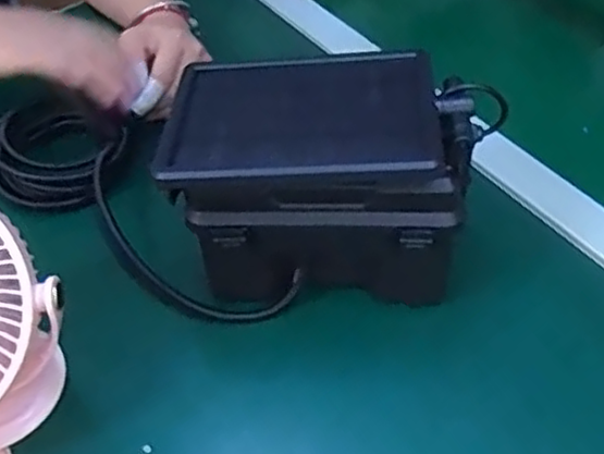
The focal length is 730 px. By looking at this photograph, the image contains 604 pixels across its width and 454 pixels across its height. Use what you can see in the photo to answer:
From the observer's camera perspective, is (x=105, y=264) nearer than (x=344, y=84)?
No

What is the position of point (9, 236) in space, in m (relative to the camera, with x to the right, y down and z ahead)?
(-0.162, 0.005, 0.401)

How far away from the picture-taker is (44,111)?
622mm

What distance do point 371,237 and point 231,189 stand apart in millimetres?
90

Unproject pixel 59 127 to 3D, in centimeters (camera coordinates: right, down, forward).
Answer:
(-21.3, -8.7, 63.3)

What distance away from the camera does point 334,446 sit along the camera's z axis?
45.3cm

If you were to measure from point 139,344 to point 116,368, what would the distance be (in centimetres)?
2.2

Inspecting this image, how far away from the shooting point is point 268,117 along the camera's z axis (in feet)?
1.465

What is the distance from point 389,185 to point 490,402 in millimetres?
152

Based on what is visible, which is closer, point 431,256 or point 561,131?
point 431,256

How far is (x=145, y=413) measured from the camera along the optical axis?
1.535ft

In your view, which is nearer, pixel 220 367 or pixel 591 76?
pixel 220 367

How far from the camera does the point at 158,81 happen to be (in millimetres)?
617

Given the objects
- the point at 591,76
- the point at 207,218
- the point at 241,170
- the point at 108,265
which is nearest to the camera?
the point at 241,170

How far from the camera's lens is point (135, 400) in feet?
1.553

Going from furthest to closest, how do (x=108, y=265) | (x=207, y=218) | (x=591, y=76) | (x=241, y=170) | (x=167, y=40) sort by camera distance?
(x=591, y=76) > (x=167, y=40) > (x=108, y=265) > (x=207, y=218) > (x=241, y=170)

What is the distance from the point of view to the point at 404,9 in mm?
952

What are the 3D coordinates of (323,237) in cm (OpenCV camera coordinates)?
(1.3, 0.7, 45.4)

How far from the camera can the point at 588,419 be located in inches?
17.48

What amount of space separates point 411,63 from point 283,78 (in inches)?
3.27

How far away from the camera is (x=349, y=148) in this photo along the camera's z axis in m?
0.415

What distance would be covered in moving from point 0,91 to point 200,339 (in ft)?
0.922

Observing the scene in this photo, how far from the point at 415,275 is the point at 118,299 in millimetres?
215
